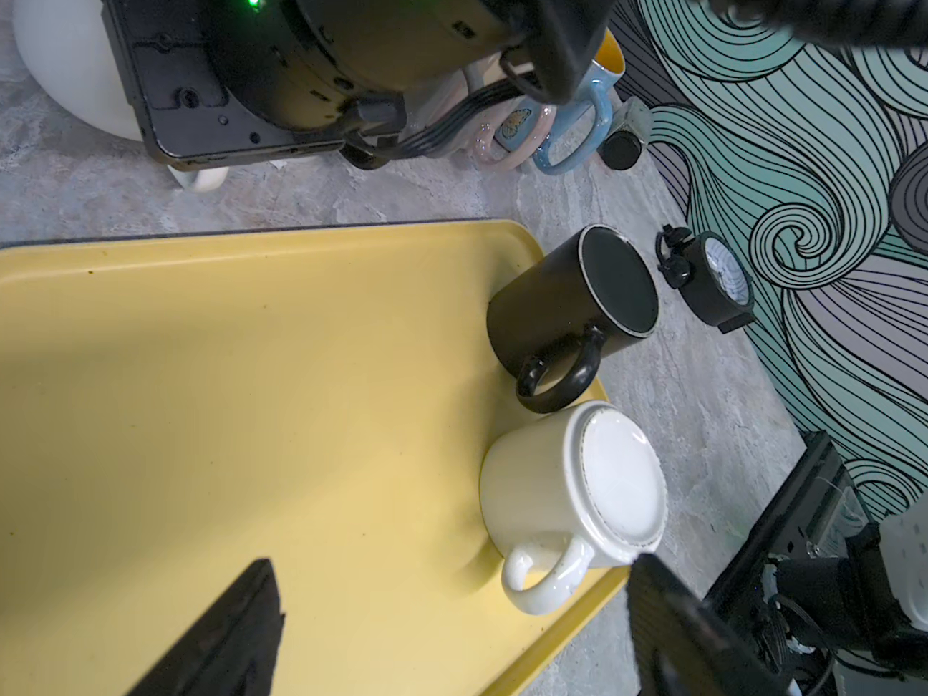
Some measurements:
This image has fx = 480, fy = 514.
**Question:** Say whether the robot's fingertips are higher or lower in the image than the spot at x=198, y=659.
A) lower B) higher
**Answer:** B) higher

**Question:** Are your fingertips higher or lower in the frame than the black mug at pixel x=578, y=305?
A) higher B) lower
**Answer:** B) lower

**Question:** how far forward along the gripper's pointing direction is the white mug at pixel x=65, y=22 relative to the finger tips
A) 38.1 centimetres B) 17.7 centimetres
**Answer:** B) 17.7 centimetres

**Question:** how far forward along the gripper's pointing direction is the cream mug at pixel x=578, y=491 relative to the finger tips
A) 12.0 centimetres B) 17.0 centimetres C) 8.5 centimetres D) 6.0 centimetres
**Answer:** A) 12.0 centimetres

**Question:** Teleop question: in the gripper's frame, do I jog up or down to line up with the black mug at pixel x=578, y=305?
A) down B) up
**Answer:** A) down

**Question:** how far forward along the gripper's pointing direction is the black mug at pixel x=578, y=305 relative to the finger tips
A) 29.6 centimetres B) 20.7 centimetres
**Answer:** B) 20.7 centimetres

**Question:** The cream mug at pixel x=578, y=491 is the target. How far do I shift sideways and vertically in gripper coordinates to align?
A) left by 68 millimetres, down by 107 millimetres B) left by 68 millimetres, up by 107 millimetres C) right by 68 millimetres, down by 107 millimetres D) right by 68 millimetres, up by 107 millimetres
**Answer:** C) right by 68 millimetres, down by 107 millimetres

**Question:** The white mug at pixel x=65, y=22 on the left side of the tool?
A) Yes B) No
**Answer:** A) Yes

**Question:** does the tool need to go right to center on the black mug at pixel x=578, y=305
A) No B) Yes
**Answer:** B) Yes

